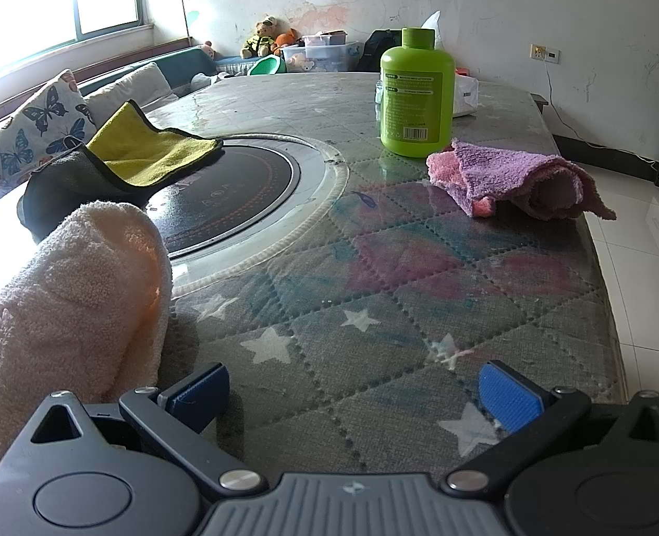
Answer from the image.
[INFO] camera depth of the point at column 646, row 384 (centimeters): 79
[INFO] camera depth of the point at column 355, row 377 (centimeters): 16
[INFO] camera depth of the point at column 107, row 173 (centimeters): 32
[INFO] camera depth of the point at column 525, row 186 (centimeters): 22
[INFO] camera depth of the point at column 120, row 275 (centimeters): 16
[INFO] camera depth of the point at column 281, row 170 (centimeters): 35
